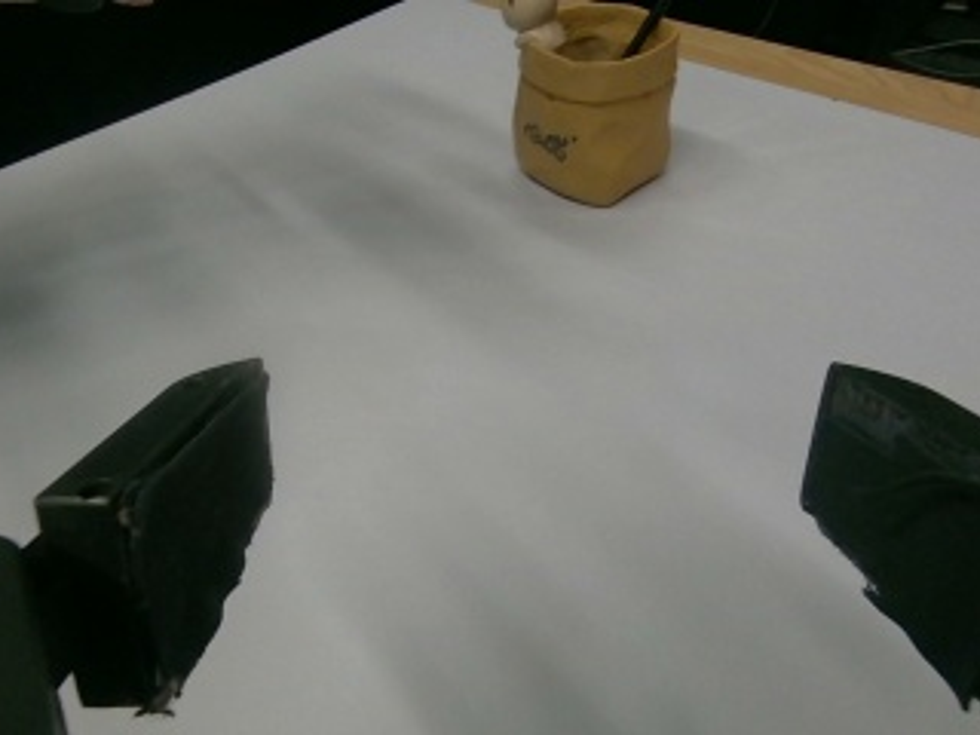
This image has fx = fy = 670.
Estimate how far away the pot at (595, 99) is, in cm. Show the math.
Physical size: about 7.8 cm
Edges: (514, 98), (670, 111)
Apparent size = sqrt((670 - 514)^2 + (111 - 98)^2) = 157 px
Distance = focal length * physical size / apparent size = 670 * 7.8 / 157 = 33.3 cm
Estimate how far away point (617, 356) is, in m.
0.276
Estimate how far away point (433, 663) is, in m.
0.201
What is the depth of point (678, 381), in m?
0.263
